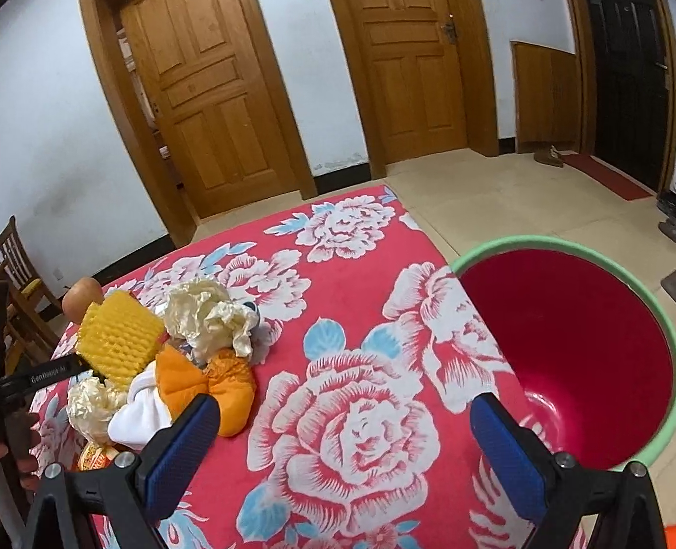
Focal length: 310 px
Relative to the surface at [211, 356], the surface at [432, 287] is further back by 0.04 m.
From where the picture was taken, the surface at [322, 397] is about 0.18 m away.
The camera is separated from the surface at [144, 237] by 1.73 m.
distance from the surface at [478, 76] to the surface at [144, 237] is roughly 2.49 m
Looking through the camera, the surface at [138, 153] is about 1.40 m away.
The distance between the lens and the surface at [567, 110] is 1.64 m.
